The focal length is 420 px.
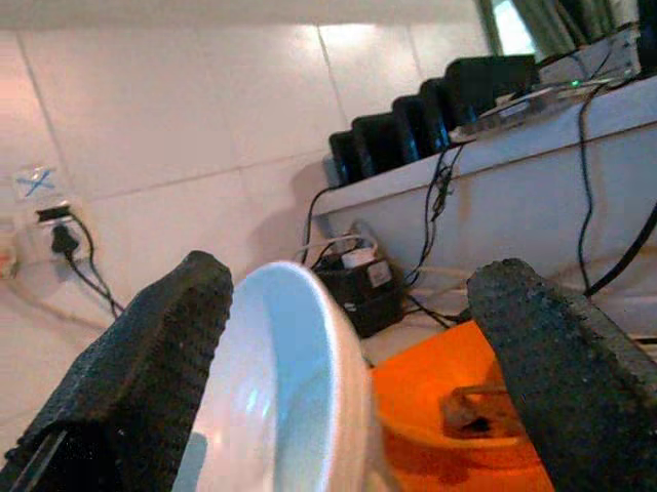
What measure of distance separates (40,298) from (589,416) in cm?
69.8

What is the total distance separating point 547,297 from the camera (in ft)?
0.248

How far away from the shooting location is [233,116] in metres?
0.779

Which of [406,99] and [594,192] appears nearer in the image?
[594,192]

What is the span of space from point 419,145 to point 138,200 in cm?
46.8

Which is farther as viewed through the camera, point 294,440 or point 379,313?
point 379,313

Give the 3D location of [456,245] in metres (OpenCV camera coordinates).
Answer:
(0.175, 0.003, 0.560)

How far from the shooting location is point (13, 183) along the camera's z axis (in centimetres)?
58.8

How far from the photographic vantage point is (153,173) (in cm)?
69.6

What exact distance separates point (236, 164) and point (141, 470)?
2.456 ft

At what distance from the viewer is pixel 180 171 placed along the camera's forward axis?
721 millimetres

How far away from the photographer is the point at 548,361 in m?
0.073

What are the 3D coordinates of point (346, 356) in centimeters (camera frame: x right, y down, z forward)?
(0.8, 4.5, 16.5)

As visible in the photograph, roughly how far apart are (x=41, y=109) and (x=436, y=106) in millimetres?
595

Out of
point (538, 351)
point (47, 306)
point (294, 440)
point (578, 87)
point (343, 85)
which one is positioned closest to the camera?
point (538, 351)

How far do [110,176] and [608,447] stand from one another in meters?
0.724

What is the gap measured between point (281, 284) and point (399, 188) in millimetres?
415

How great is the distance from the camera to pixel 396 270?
0.675 meters

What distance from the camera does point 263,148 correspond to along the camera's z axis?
80.2 centimetres

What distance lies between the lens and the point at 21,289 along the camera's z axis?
0.580 metres

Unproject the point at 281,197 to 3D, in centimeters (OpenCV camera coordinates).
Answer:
(-8.9, -9.0, 81.2)

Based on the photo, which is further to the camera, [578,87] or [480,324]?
[578,87]

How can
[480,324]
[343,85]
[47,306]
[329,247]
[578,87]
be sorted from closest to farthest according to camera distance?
[480,324]
[578,87]
[47,306]
[329,247]
[343,85]
